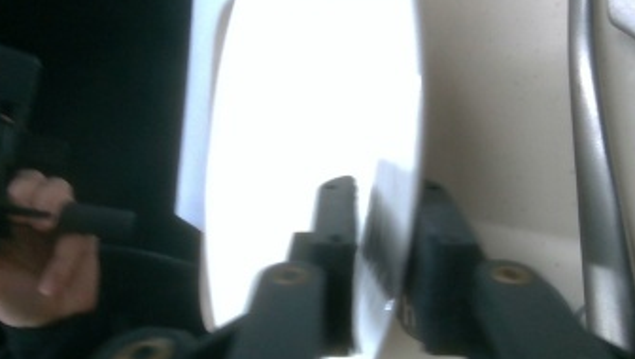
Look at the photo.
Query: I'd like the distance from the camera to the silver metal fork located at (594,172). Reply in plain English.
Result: Approximately 3.7 in.
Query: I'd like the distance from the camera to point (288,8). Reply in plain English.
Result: Approximately 8.2 in.
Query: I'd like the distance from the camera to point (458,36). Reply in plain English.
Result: Approximately 5.2 in.
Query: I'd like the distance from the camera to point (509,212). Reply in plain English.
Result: Approximately 4.6 in.
